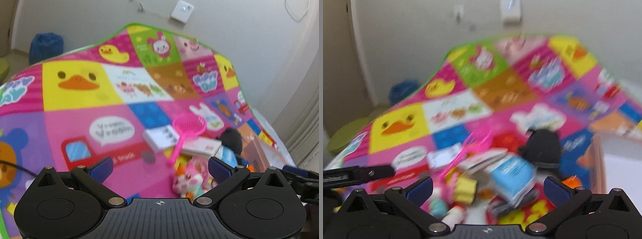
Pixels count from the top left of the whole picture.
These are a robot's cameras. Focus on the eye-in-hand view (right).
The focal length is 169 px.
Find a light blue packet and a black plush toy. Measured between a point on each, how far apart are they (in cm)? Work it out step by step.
Light blue packet: pixel (514, 177), depth: about 25.5 cm
Black plush toy: pixel (542, 148), depth: about 29.4 cm
Gap in the image plane: about 7.1 cm
Depth gap = 29.4 - 25.5 = 3.9 cm
Distance = sqrt(gap in the image plane^2 + depth gap^2) = sqrt(7.1^2 + 3.9^2) = 8.1 cm
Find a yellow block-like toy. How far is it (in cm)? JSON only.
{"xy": [466, 188], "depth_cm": 25.3}
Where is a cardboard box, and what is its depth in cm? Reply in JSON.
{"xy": [599, 166], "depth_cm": 24.2}
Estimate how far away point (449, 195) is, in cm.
24.3
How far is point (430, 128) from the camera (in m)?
0.472
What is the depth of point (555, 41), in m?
0.608
